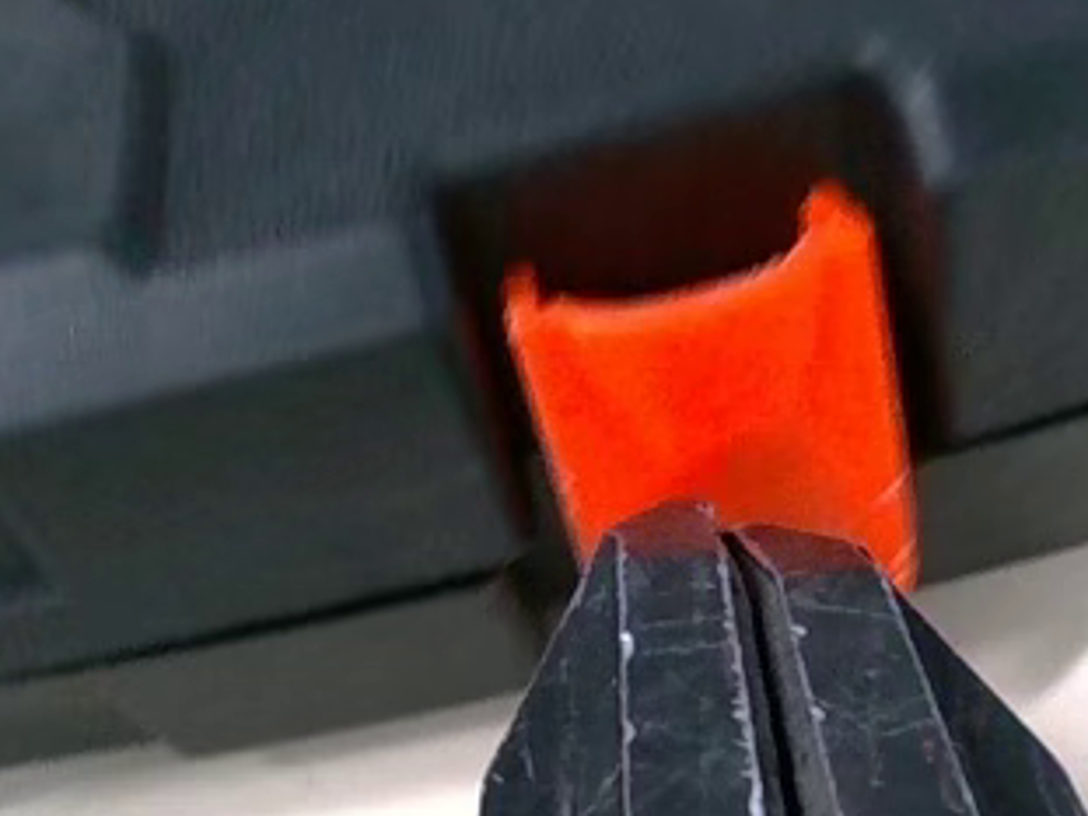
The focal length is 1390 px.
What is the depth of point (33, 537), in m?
0.111
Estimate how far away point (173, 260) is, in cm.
10.5
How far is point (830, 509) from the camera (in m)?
0.114
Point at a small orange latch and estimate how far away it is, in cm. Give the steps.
Location: (739, 390)
Edge pixels: (542, 439), (898, 382)
Size in the image = √((898 - 542)² + (439 - 382)²) = 361 px
Actual size ≈ 2.9 cm
Distance from the camera = focal length · actual size / size in the image = 1390 · 2.9 / 361 = 11.2 cm
